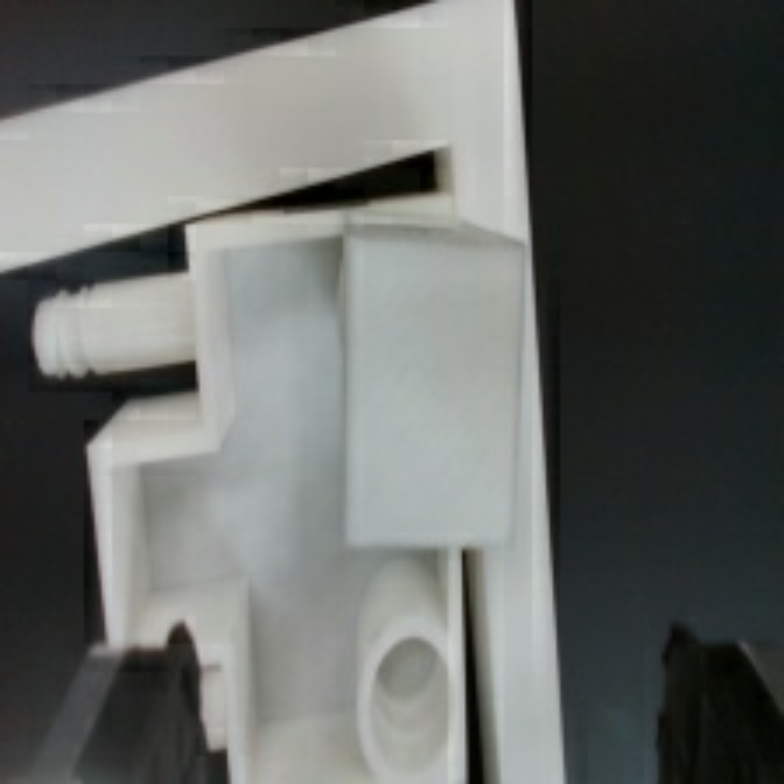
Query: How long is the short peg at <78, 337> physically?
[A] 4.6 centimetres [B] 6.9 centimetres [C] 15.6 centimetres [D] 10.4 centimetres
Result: A
